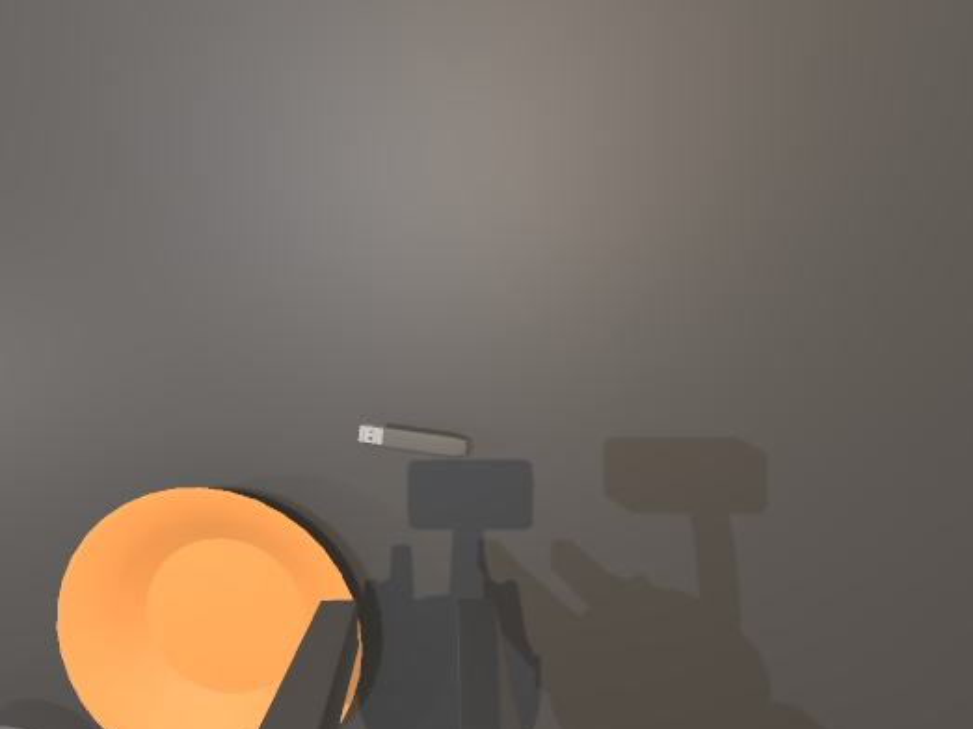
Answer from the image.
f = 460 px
Prompt: In 3D, how far are the fingertips from the plug?
[A] 18.8 cm [B] 11.0 cm [C] 6.4 cm
Response: [B] 11.0 cm

Prompt: Is the gap between the fingertips and the plate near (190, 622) smaller than 47 cm?
[A] No [B] Yes
Response: [B] Yes

Prompt: Point (819, 452) is how far from the camera?
[A] 22.3 cm [B] 41.9 cm [C] 148.7 cm [D] 78.9 cm
Response: [A] 22.3 cm

Prompt: What is the lateral distance, with direction, from the gripper tips to point (544, 136)?
[A] 5.5 cm left [B] 5.5 cm right
Response: [B] 5.5 cm right

Prompt: what correction lines the end effector up with point (525, 56)? horizontal and vertical
[A] 4.6 cm left, 18.9 cm up [B] 4.6 cm left, 18.9 cm down [C] 4.6 cm right, 18.9 cm down [D] 4.6 cm right, 18.9 cm up
Response: [D] 4.6 cm right, 18.9 cm up

Prompt: Would you say point (819, 452) is left or right of the gripper?
[A] left [B] right
Response: [B] right

